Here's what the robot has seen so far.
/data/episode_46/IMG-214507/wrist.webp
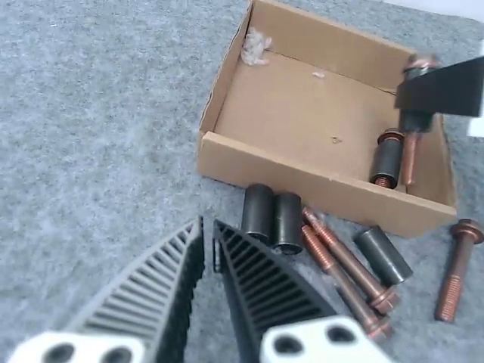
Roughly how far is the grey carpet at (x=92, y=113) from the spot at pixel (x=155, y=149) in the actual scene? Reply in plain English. They're about 5 cm apart.
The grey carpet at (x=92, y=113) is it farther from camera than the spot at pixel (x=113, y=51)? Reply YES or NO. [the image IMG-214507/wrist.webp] NO.
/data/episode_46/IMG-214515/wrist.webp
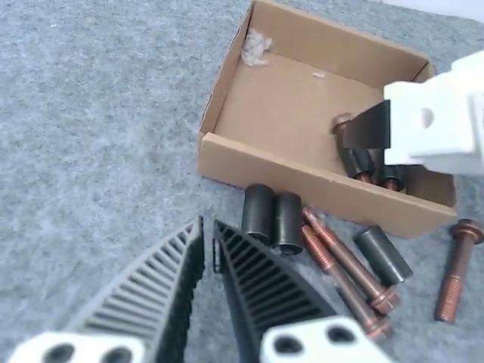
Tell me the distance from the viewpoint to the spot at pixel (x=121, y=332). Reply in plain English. Roughly 8 cm.
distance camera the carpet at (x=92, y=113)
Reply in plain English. The carpet at (x=92, y=113) sits about 23 cm away.
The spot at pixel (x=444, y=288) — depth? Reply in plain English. 21 cm.
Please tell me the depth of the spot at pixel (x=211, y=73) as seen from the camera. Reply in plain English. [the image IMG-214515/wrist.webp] It's roughly 28 cm from the lens.
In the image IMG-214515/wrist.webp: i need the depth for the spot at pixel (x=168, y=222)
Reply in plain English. I'd say 20 cm.
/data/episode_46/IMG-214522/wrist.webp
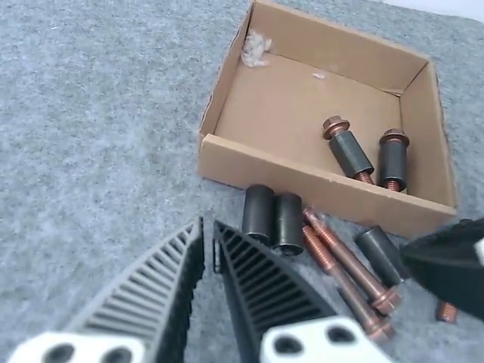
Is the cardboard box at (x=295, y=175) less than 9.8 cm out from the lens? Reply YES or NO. NO.
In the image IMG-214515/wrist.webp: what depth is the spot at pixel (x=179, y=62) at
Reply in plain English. I'd estimate 28 cm.
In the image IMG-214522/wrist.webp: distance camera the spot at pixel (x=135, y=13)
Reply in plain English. It's 30 cm away.
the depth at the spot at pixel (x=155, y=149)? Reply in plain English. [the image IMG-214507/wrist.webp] 23 cm from the camera.
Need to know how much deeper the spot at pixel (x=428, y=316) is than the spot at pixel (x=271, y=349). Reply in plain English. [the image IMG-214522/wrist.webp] Around 13 cm, I think.
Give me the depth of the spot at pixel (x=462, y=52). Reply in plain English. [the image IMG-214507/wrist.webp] 38 cm from the camera.
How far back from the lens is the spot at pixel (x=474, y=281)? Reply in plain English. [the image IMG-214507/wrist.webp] I'd estimate 22 cm.
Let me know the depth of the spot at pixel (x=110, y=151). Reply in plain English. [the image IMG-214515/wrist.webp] It's about 22 cm away.
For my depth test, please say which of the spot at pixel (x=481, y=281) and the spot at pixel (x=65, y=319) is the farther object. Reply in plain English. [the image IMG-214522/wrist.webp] That's the spot at pixel (x=65, y=319).
